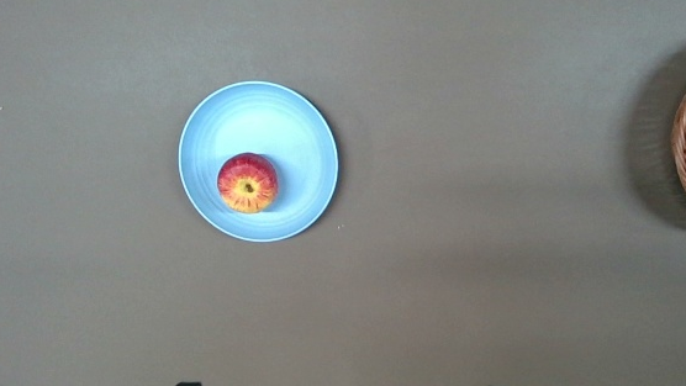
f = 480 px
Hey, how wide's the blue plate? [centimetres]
19.7cm.
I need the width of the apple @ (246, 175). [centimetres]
6.8cm.
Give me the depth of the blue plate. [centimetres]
59.9cm.
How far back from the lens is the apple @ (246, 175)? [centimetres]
55.6cm.
